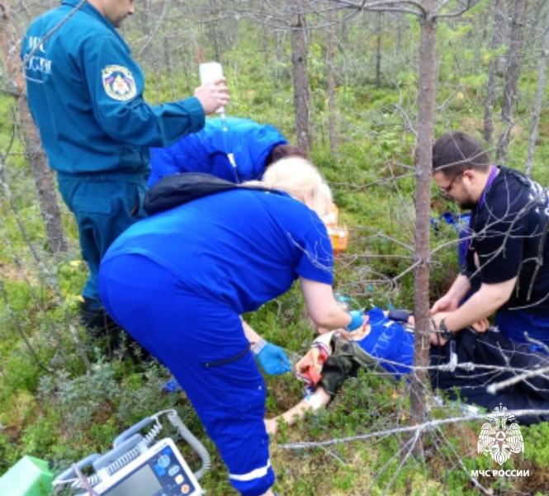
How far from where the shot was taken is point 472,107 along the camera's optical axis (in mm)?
6789

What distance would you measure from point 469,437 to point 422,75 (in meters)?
1.87

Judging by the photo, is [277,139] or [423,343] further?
[277,139]

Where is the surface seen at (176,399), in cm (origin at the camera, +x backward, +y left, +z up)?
(-268, 55, -84)

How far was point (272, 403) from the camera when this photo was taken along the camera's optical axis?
9.12 ft

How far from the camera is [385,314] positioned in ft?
10.6

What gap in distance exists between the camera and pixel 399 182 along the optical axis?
5.51 m

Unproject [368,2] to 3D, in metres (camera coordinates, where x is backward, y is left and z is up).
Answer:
(-1.90, -0.37, 0.98)

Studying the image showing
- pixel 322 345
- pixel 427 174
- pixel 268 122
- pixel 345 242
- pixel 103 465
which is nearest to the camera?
pixel 427 174

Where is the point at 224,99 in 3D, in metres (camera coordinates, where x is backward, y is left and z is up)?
(-2.56, 0.27, 0.79)

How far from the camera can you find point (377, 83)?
937 cm

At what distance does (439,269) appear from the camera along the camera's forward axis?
3.82 metres

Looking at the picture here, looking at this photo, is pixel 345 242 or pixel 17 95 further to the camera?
pixel 345 242

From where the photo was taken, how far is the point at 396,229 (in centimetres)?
418

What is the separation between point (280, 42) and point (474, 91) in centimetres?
377

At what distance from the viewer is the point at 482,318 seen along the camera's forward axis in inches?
114

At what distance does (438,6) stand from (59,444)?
8.67 feet

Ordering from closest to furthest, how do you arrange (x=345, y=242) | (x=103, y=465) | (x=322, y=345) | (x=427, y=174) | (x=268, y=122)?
1. (x=427, y=174)
2. (x=103, y=465)
3. (x=322, y=345)
4. (x=345, y=242)
5. (x=268, y=122)

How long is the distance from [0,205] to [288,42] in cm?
856

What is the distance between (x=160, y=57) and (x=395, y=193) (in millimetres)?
7843

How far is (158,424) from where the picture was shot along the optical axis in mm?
2373

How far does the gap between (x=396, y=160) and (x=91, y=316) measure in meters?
3.84

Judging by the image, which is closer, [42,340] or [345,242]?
[42,340]
